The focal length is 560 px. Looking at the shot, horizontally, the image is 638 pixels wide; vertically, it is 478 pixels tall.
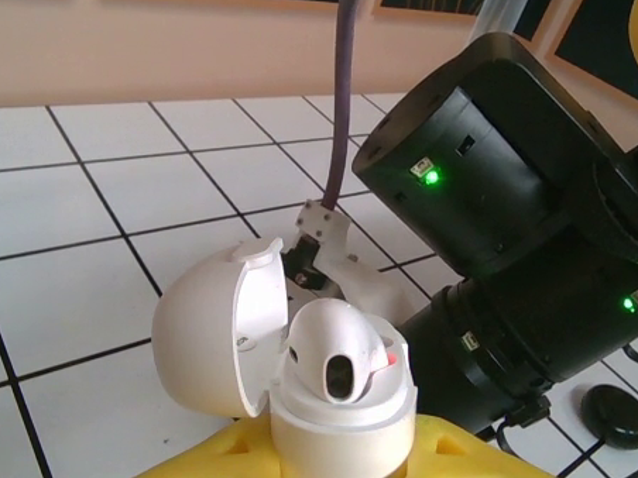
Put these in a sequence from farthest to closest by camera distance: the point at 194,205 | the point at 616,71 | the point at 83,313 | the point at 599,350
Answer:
the point at 616,71 → the point at 194,205 → the point at 83,313 → the point at 599,350

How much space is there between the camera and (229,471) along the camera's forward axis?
2.80 inches

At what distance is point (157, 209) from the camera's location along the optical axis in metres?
0.451

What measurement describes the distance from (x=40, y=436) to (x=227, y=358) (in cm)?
26.5

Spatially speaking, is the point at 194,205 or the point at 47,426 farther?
the point at 194,205

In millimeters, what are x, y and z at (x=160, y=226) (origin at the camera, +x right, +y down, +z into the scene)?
(-123, -10, 436)

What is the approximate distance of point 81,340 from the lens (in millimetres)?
335

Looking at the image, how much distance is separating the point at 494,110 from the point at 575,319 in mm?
81

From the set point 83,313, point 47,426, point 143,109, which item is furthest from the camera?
point 143,109

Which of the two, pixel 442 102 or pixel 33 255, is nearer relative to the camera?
pixel 442 102

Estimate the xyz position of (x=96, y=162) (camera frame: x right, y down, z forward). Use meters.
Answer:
(-0.189, -0.065, 0.478)

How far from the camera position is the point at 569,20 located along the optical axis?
0.776 m

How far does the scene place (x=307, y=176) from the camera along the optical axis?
21.83 inches

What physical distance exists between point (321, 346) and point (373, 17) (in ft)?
2.326

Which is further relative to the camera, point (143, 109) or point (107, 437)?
point (143, 109)

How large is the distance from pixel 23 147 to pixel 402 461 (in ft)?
1.575

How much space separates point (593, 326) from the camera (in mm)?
196

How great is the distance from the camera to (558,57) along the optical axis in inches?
31.36

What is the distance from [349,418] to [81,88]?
1.821ft

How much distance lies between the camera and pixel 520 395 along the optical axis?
0.216m

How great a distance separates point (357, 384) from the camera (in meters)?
0.071

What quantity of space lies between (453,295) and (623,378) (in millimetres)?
296

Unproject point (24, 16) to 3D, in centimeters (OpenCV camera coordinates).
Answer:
(-25.1, -19.0, 47.9)
